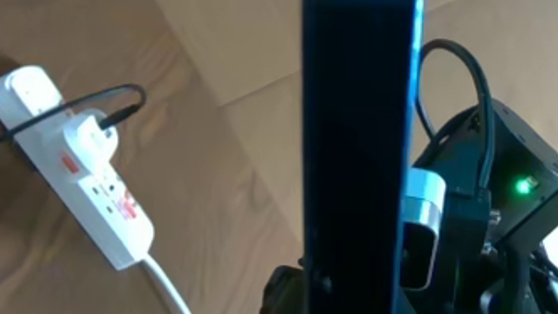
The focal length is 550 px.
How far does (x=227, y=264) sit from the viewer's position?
2.507 feet

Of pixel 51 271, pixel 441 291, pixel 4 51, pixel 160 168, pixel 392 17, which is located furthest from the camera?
pixel 160 168

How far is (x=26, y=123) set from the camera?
19.30 inches

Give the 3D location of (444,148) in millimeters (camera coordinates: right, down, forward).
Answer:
(84, -4, 269)

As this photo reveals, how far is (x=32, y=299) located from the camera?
45.7 cm

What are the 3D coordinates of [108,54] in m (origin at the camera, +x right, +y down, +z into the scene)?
(-0.209, -0.129, 0.701)

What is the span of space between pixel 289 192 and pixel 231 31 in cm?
32.0

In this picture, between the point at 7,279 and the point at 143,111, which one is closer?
the point at 7,279

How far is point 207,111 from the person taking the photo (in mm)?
908

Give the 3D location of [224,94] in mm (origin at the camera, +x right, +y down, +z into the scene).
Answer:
(-91, -109, 957)

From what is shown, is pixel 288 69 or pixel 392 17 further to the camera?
pixel 288 69

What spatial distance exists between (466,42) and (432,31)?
5.7cm

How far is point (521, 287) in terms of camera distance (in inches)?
11.10

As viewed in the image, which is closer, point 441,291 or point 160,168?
point 441,291

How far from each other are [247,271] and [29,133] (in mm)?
405

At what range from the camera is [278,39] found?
89.4cm

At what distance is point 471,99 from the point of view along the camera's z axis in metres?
0.86

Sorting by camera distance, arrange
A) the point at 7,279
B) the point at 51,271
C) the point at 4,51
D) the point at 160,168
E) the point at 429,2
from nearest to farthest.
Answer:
1. the point at 7,279
2. the point at 51,271
3. the point at 4,51
4. the point at 160,168
5. the point at 429,2

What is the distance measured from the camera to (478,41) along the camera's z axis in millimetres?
828

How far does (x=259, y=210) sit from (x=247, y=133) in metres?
0.14

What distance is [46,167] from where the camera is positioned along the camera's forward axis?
50.7cm

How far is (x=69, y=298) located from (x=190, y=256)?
20.9cm

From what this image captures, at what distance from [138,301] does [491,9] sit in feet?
2.10
